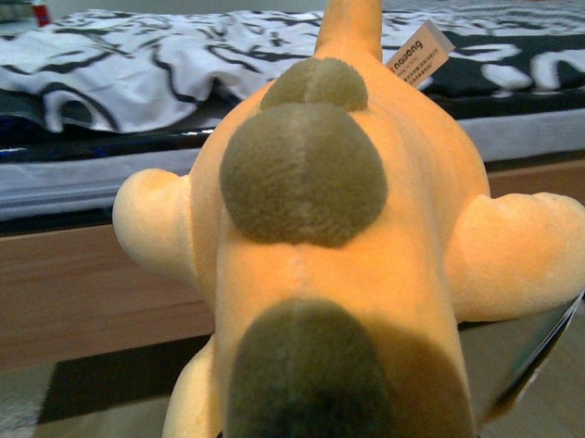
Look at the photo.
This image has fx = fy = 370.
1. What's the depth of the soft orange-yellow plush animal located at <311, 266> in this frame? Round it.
6 cm.
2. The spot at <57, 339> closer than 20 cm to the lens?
No.
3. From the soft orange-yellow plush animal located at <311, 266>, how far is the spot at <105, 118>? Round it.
28 cm.
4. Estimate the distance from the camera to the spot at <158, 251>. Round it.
13 cm.
